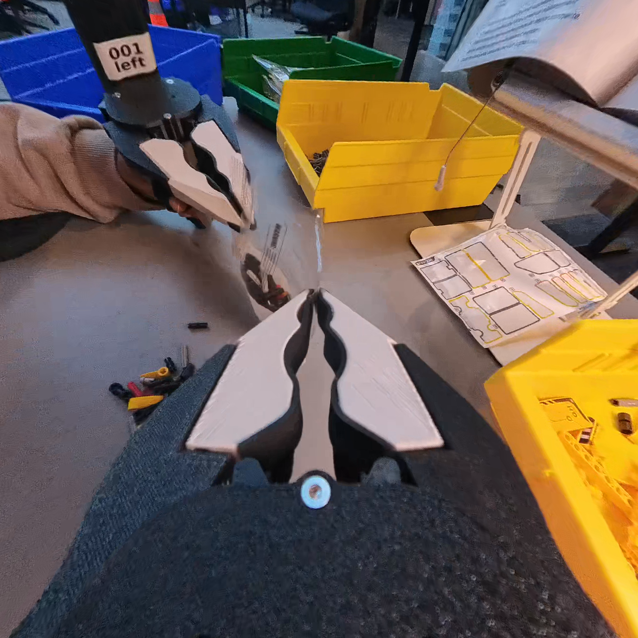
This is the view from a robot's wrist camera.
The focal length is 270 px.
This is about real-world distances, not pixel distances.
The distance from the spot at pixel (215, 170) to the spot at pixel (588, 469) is 0.350 m.
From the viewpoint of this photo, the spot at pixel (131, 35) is 0.190 m away.
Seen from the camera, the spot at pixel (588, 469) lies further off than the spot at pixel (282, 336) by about 0.089 m.
